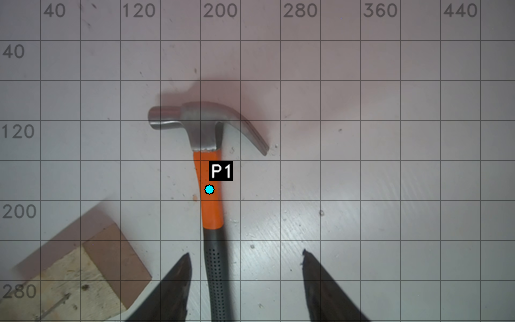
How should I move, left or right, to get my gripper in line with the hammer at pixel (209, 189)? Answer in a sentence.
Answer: It's left for the hammer at pixel (209, 189).
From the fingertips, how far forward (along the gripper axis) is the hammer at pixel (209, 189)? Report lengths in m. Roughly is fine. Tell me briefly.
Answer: Around 0.08m to go.
